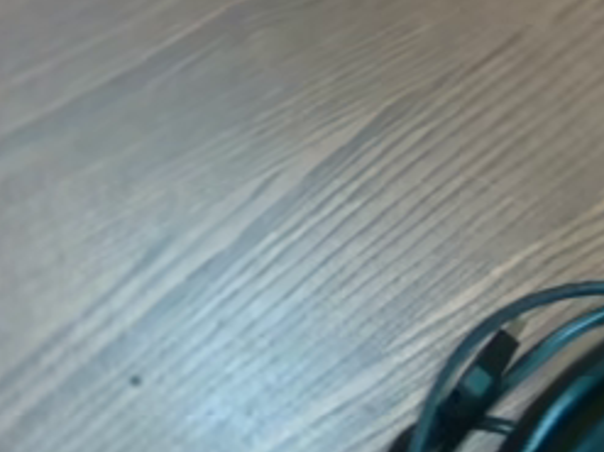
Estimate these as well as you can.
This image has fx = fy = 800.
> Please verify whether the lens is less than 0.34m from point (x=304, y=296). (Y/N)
N
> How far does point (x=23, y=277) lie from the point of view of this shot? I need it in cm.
44.7cm
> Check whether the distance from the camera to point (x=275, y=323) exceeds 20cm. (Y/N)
Y
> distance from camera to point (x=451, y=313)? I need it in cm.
45.7cm
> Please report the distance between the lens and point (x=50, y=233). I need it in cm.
45.5cm
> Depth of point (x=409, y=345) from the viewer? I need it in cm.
44.9cm
